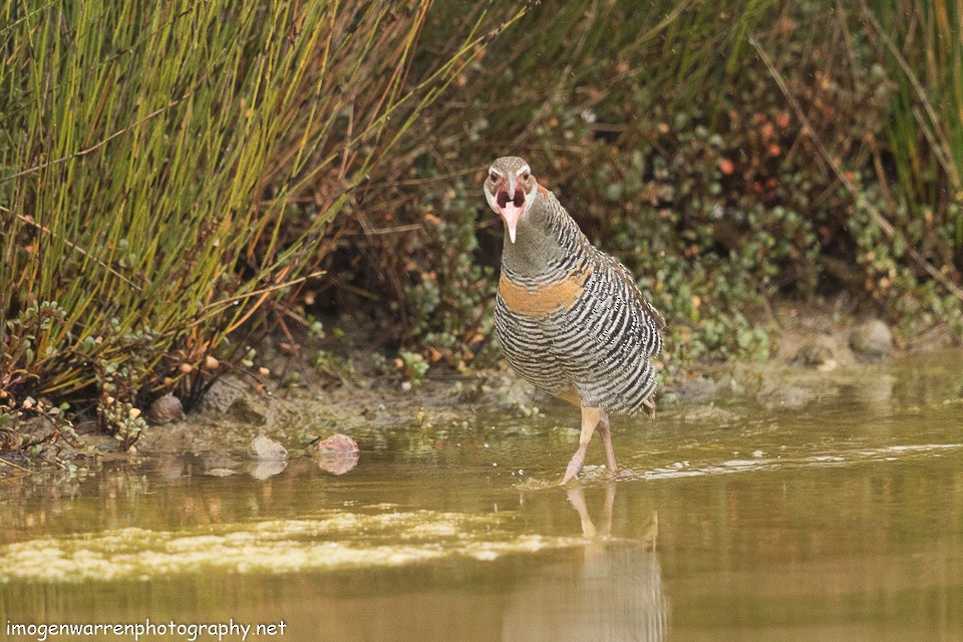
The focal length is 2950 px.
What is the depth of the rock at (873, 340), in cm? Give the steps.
Opposite edges: (848, 340), (892, 340)
Actual size ≈ 26.1 cm
Size in pixels = 892 − 848 = 44 px
Depth = focal length × actual size / size in pixels = 2950 × 26.1 / 44 = 1749.9 cm
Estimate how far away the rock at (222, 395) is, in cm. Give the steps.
Opposite edges: (203, 413), (240, 379)
Actual size ≈ 23.9 cm
Size in pixels = √((240 − 203)² + (413 − 379)²) = 50 px
Depth = focal length × actual size / size in pixels = 2950 × 23.9 / 50 = 1410.1 cm
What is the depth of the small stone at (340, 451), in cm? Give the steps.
Opposite edges: (315, 454), (359, 454)
Actual size ≈ 18.3 cm
Size in pixels = 359 − 315 = 44 px
Depth = focal length × actual size / size in pixels = 2950 × 18.3 / 44 = 1226.9 cm
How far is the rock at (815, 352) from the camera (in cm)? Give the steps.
Opposite edges: (793, 358), (837, 358)
Actual size ≈ 24.9 cm
Size in pixels = 837 − 793 = 44 px
Depth = focal length × actual size / size in pixels = 2950 × 24.9 / 44 = 1669.4 cm
